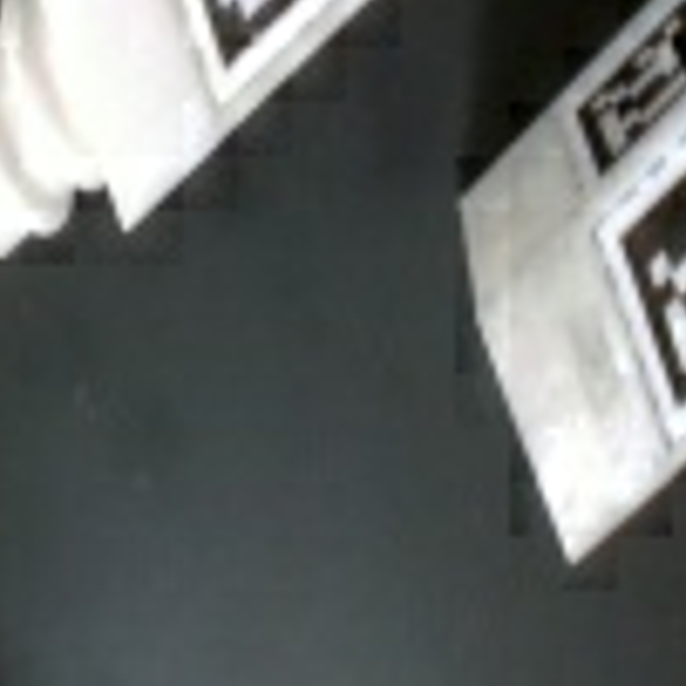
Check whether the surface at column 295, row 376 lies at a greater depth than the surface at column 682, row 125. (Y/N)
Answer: Y
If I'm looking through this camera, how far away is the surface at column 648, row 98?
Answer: about 17.6 cm
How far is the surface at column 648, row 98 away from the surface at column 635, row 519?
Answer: about 5.8 cm
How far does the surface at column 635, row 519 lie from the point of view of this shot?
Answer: about 21.7 cm
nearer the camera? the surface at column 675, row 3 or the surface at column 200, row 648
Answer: the surface at column 675, row 3
